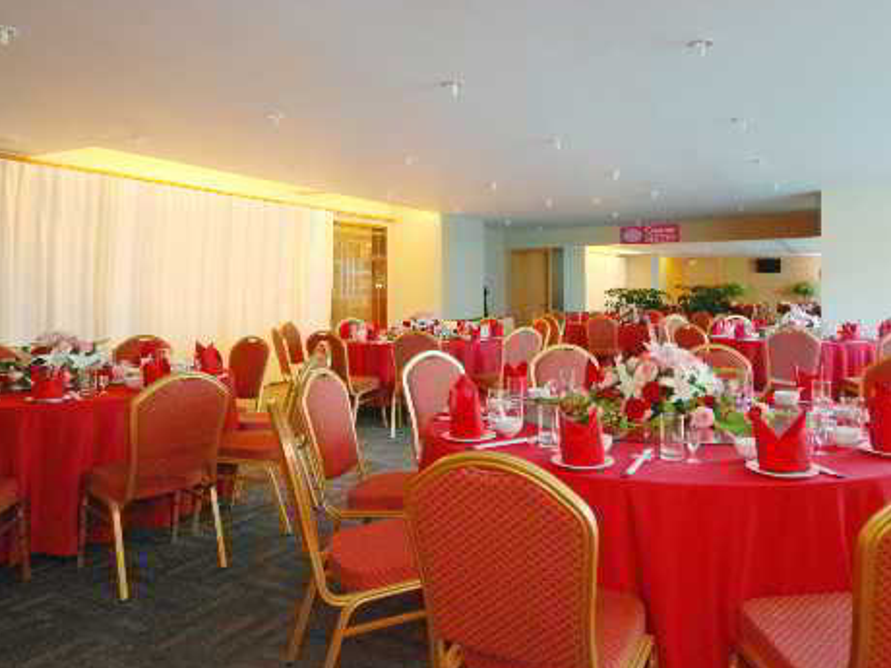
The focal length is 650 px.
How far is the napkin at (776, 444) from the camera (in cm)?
189.5
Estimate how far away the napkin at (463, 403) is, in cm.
232.0
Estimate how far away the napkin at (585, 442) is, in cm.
202.0
